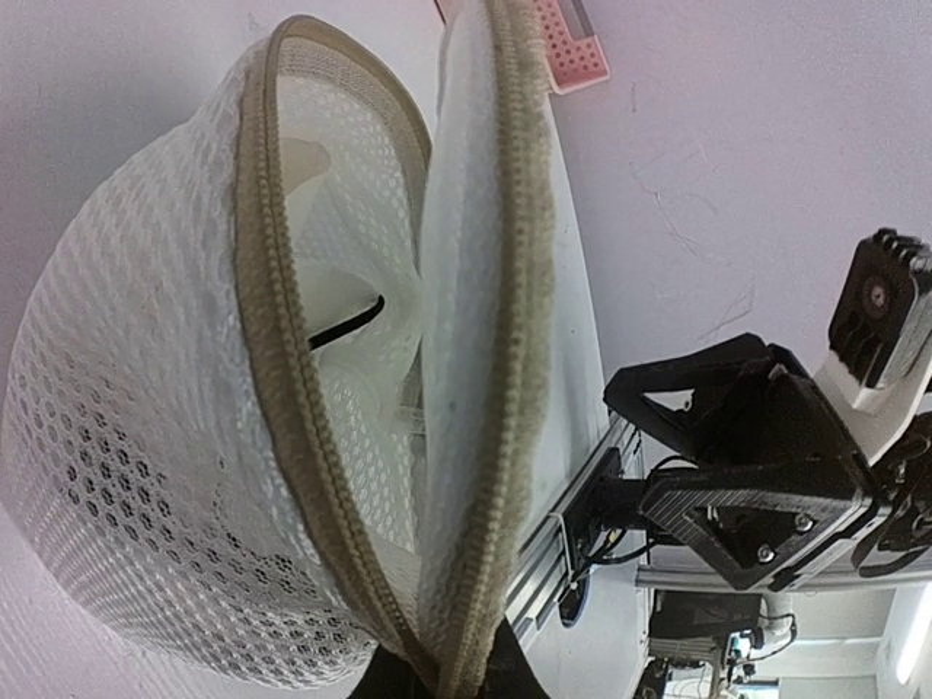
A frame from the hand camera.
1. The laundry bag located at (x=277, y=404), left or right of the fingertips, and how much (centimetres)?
2.4 centimeters to the left
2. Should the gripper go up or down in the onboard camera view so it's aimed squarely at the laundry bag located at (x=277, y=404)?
up
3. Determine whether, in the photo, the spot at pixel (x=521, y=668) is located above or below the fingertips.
below
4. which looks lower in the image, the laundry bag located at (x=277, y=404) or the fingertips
the fingertips
